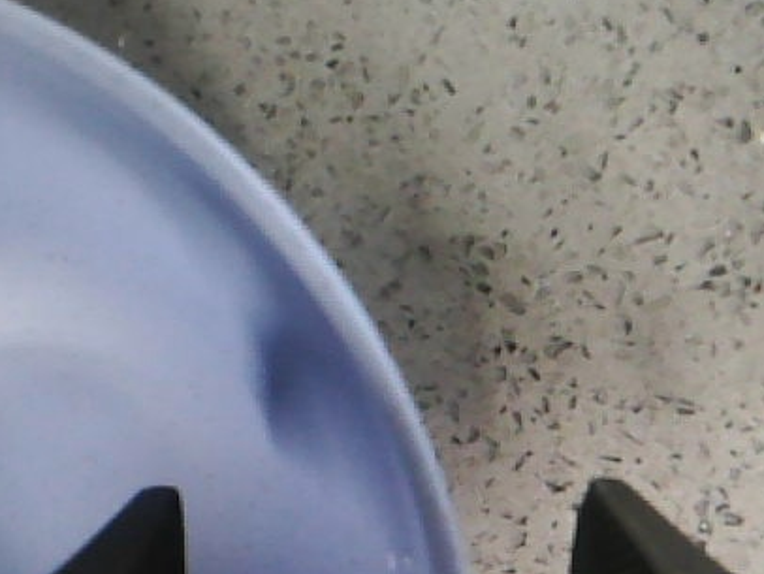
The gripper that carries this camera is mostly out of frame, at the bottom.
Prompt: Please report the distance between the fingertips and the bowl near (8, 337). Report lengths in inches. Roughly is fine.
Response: 3 inches in a straight line.

